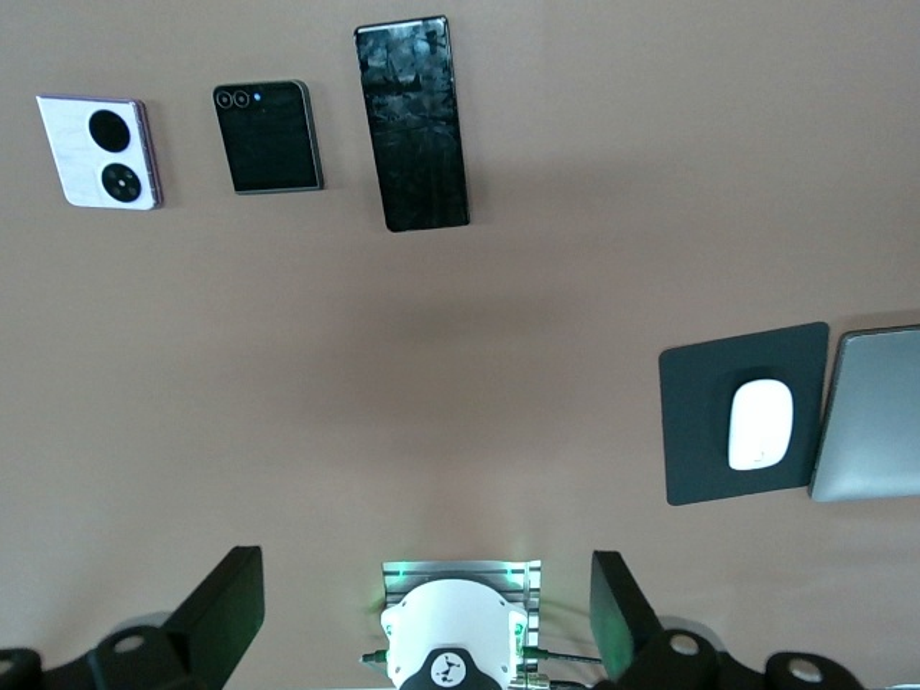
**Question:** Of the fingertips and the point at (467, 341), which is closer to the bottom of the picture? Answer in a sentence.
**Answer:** The fingertips are closer to the bottom edge than the point at (467, 341).

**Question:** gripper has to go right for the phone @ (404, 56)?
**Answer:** No

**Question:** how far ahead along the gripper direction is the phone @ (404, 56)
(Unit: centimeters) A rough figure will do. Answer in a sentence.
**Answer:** Only counting the approach direction, the phone @ (404, 56) is forward of the fingertip plane by 28 centimetres.

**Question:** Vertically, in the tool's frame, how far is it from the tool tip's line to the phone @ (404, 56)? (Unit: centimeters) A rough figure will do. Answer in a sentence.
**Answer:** In the wrist camera image, the vertical offset of the phone @ (404, 56) from the gripper's pointing line is 26 centimetres up.

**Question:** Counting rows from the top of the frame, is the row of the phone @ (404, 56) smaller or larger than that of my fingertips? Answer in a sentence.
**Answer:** The row number is smaller for the phone @ (404, 56).

